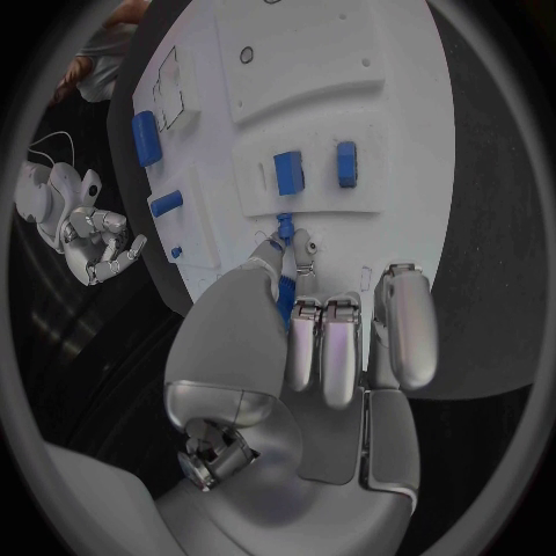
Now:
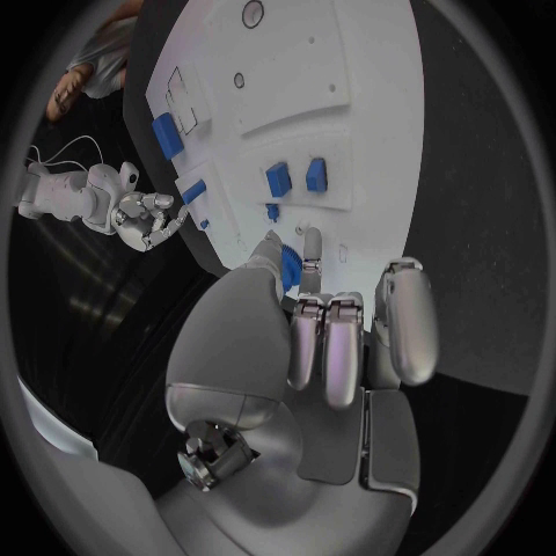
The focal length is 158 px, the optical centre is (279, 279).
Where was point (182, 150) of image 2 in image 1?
[160, 158]
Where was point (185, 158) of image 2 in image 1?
[163, 168]
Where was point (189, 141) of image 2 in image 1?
[169, 144]
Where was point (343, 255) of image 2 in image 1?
[366, 281]
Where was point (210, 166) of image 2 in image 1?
[191, 171]
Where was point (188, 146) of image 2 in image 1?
[167, 152]
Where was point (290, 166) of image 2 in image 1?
[304, 156]
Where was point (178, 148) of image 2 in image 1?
[156, 154]
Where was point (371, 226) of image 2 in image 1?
[404, 235]
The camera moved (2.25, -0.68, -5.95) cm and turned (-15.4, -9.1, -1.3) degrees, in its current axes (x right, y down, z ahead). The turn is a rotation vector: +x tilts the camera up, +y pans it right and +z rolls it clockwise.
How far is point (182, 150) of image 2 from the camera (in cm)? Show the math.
Match in image 1: (160, 158)
Lens distortion: too large to triangulate
Depth ≈ 19.3 cm
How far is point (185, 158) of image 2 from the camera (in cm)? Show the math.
Match in image 1: (163, 168)
Lens distortion: too large to triangulate
Depth ≈ 20.4 cm
